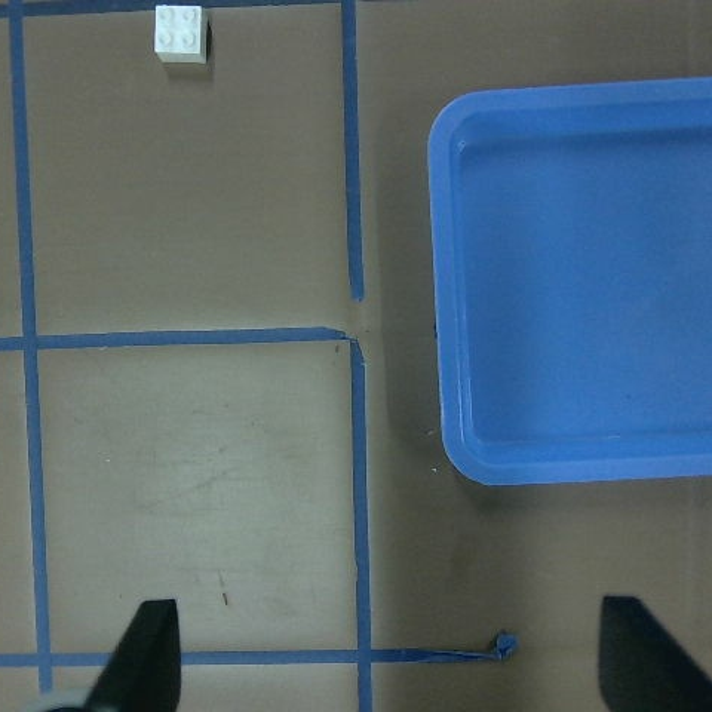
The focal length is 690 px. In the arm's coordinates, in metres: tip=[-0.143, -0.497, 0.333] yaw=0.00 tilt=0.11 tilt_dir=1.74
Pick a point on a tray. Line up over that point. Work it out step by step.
Tray: at (632, 297)
Where the gripper would land: (369, 435)
Error right in the picture ≈ 0.190 m
Error up in the picture ≈ 0.096 m
Picture right, in the arm's axes = (cos(yaw), sin(yaw)) = (cos(0.00), sin(0.00)) = (1.000, 0.000)
Picture up, in the arm's axes = (-sin(yaw), cos(yaw)) = (0.000, 1.000)
Move = error right × picture right + error up × picture up = 0.190 × (1.000, 0.000) + 0.096 × (0.000, 1.000) = (0.190, 0.096) m
Goal = tip + move = (-0.143, -0.497) + (0.190, 0.096) = (0.047, -0.401) m
Length of the move = √(0.190² + 0.096²) = 0.213 m
Already lined up (within 0.02 m)? 0.213 ≥ 0.02, so no
